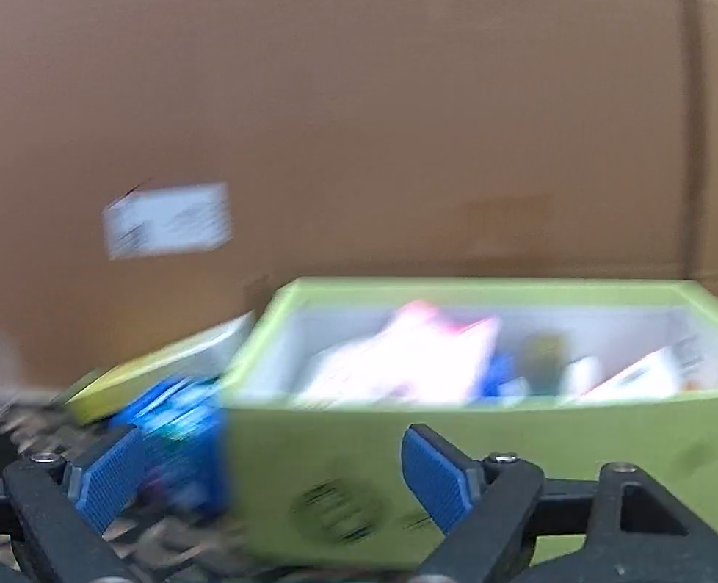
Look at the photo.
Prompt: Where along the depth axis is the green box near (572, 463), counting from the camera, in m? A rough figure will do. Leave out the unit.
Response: 0.19

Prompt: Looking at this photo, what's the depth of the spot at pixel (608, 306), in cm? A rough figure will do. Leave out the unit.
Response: 33

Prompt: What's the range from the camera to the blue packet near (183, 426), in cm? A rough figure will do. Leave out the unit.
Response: 25

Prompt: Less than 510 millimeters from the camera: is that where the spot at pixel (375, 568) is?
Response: Yes.

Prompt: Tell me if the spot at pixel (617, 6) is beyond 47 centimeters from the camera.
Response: No.

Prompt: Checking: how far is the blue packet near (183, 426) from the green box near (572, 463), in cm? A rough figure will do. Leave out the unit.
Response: 18

